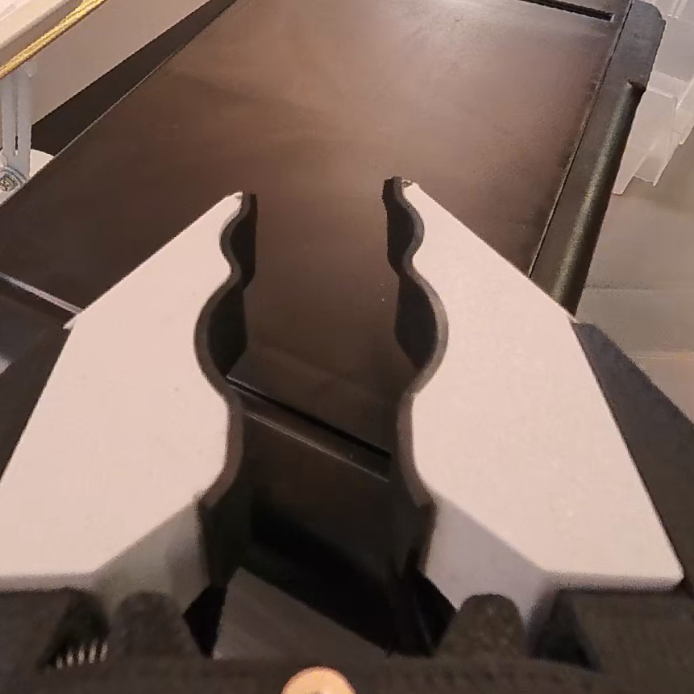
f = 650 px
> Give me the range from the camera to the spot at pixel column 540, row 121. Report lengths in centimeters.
about 21.0 centimeters
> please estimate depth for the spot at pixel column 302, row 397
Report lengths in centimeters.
about 15.1 centimeters
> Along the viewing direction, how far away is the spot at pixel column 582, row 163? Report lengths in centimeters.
about 20.0 centimeters
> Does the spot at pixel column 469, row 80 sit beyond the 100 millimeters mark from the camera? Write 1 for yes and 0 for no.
1
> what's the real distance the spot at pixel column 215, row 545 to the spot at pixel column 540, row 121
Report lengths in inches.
about 7.3 inches
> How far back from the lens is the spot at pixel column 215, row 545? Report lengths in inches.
about 3.0 inches
